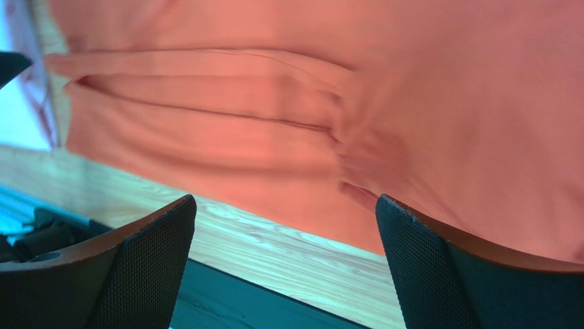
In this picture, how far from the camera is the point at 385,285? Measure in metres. 0.260
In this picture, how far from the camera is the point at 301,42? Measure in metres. 0.244
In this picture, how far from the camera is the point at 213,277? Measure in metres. 0.356
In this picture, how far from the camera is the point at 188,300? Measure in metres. 0.385
